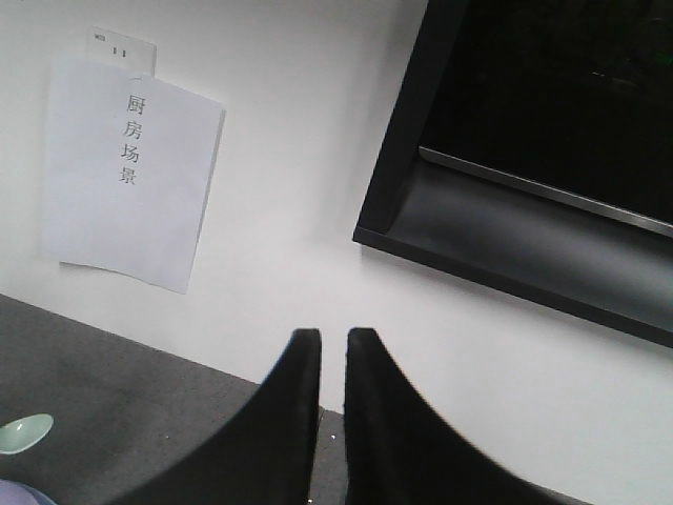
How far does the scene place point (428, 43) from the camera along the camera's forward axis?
0.483 meters

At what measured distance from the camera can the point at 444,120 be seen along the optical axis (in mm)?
517

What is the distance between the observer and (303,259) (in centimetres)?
68.6

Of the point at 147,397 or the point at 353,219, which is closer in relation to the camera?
the point at 353,219

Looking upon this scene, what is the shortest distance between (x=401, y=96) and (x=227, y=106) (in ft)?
0.741

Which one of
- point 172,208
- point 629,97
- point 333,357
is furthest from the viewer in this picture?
point 333,357

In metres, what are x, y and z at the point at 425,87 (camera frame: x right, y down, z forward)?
(0.081, -0.142, 0.502)

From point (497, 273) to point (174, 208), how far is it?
415mm

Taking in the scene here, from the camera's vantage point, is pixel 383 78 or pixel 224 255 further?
pixel 224 255

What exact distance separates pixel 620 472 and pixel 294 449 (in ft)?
2.627

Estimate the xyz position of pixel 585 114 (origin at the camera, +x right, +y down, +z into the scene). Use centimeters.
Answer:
(22.9, -11.5, 49.5)

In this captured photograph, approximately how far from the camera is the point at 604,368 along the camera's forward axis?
2.157 feet

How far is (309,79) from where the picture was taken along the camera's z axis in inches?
23.37

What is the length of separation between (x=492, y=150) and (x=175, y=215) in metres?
0.411

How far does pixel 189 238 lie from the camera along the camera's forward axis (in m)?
0.705

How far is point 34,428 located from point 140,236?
25.8 cm

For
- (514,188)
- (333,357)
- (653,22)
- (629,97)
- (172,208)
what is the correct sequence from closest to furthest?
(653,22)
(629,97)
(514,188)
(172,208)
(333,357)

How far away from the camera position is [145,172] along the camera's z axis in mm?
672

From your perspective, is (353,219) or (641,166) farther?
(353,219)

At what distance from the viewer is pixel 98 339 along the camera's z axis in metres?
0.777

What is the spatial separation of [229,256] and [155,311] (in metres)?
0.159

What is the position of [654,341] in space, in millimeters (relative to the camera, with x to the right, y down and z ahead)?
(340, 114, 574)

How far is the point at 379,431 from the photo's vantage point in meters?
0.076
